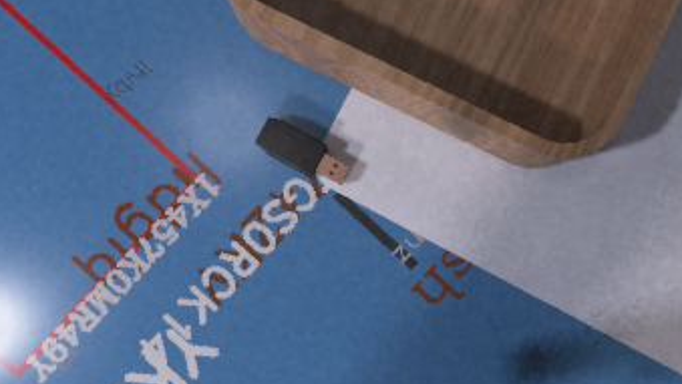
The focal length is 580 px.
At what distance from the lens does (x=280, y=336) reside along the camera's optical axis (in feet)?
0.794

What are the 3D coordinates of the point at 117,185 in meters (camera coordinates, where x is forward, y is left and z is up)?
(0.247, 0.092, 0.002)

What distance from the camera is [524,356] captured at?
23.9 centimetres

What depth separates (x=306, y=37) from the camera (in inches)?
8.36

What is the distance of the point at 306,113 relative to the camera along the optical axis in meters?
0.248

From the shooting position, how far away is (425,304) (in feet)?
0.793

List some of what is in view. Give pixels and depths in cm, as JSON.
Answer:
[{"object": "plug", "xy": [300, 151], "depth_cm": 23.6}]

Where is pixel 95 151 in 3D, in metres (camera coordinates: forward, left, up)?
(0.249, 0.101, 0.016)

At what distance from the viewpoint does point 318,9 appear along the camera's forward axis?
247 mm

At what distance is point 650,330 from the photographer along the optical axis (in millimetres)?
238

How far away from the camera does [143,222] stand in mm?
246
